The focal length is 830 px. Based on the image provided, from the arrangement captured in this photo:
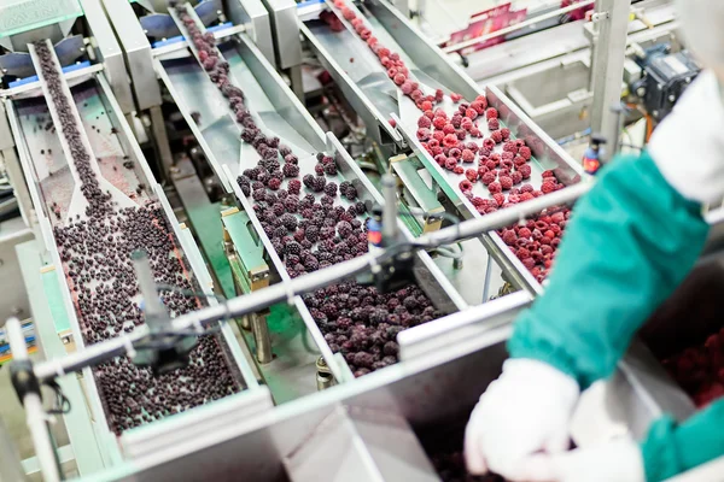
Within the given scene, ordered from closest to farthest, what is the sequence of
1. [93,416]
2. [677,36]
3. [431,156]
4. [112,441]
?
[112,441] < [93,416] < [431,156] < [677,36]

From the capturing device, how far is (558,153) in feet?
9.50

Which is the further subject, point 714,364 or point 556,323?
point 714,364

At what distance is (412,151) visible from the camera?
3.26 meters

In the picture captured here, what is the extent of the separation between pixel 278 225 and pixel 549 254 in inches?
36.1

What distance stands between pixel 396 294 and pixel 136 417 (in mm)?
852

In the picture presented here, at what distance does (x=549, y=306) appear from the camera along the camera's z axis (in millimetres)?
1470

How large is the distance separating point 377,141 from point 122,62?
3.62 feet

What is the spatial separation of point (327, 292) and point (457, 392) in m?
0.90

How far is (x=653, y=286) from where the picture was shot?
4.83 ft

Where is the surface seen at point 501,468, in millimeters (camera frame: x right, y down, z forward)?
(255, 417, 1513)

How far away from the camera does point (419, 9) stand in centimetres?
389

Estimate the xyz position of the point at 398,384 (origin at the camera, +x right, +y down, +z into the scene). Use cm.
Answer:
(7, 29, 166)

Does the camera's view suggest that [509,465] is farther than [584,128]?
No

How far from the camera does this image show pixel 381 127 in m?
3.24

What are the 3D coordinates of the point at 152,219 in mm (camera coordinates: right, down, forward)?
(-750, -76, 2957)

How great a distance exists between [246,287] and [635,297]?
1.76 m

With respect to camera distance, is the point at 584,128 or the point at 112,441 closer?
the point at 112,441

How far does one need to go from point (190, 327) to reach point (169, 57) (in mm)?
2222

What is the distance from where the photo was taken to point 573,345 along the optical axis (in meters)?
1.45

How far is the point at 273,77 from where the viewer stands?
11.3ft

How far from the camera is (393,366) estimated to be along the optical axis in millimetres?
1677

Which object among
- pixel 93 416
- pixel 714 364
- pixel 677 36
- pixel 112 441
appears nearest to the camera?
pixel 714 364
